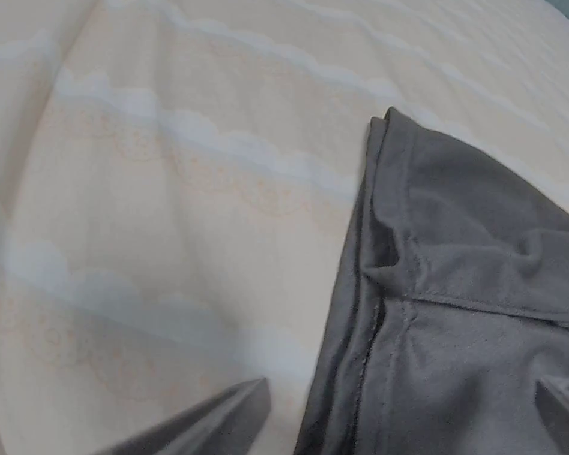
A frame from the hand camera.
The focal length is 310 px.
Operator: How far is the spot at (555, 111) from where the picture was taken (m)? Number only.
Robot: 0.24
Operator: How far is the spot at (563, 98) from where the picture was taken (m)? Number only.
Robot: 0.27
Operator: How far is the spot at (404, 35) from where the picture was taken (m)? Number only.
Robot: 0.22
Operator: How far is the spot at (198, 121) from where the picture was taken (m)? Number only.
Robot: 0.14
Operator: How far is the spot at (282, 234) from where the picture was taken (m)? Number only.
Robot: 0.12
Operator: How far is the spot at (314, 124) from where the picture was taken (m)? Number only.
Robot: 0.15
